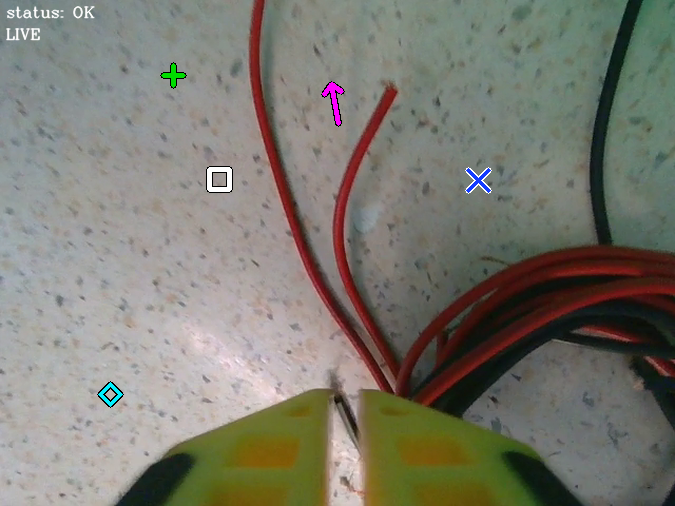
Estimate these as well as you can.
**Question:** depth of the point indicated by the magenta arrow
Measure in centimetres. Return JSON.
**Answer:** {"answer_cm": 12.5}

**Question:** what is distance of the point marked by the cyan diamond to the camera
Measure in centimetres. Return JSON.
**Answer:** {"answer_cm": 14.7}

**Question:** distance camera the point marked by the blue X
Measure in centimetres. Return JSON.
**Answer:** {"answer_cm": 11.8}

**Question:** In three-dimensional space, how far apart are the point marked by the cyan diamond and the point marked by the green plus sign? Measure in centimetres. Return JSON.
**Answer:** {"answer_cm": 11.4}

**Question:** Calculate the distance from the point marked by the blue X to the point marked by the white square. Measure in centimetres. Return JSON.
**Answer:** {"answer_cm": 8.0}

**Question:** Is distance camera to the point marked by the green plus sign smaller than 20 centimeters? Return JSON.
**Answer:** {"answer": true}

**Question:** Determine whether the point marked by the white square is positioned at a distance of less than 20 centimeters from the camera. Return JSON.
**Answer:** {"answer": true}

